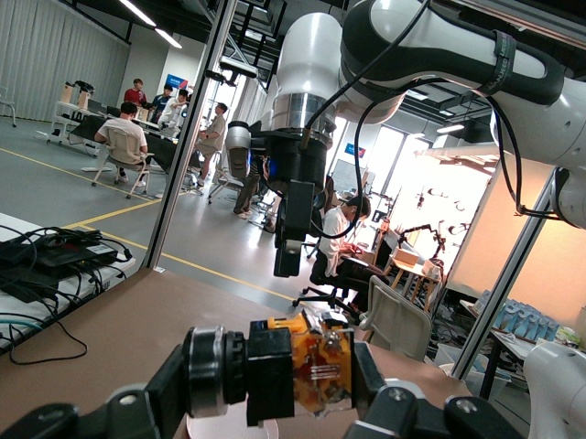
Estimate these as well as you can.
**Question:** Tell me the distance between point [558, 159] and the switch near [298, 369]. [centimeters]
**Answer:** Around 46.7 cm, point to point.

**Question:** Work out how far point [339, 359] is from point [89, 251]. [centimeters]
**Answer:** Roughly 116.1 cm.

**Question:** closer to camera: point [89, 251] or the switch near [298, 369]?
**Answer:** The closer one is the switch near [298, 369].

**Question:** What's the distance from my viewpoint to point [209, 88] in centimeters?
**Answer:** The depth is 110.2 cm.

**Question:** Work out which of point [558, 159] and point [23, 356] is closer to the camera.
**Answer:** Going with point [558, 159].

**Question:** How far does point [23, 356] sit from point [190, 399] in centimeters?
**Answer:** They're about 77.5 cm apart.

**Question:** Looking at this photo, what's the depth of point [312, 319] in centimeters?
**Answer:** Roughly 14.9 cm.

